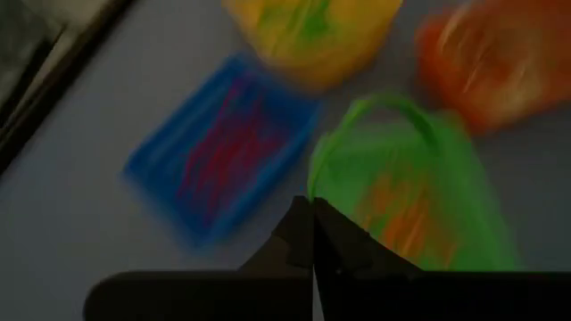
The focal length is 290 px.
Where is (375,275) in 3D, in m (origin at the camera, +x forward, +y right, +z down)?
(0.054, 0.016, 0.021)

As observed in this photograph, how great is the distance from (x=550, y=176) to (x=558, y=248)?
61 mm

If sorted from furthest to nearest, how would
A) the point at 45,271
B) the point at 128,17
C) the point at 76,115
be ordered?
the point at 128,17 → the point at 76,115 → the point at 45,271

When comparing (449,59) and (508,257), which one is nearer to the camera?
(508,257)

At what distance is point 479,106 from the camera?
0.810 ft

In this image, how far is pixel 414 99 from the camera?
0.294 metres

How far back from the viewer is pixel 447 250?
0.701ft

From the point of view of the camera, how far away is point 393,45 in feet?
1.053

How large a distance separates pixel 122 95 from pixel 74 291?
0.226 metres

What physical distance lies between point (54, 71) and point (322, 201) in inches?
17.56

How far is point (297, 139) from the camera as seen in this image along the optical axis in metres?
0.259

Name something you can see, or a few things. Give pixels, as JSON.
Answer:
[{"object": "green band", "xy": [375, 112]}]

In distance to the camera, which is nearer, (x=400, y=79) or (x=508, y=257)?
(x=508, y=257)

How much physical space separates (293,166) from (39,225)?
28.6cm

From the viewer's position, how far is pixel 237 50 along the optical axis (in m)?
0.357

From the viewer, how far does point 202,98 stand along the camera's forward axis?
28.7 centimetres

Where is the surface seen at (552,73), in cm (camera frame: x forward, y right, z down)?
(24.9, 23.1, -7.8)

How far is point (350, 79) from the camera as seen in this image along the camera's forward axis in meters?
0.315
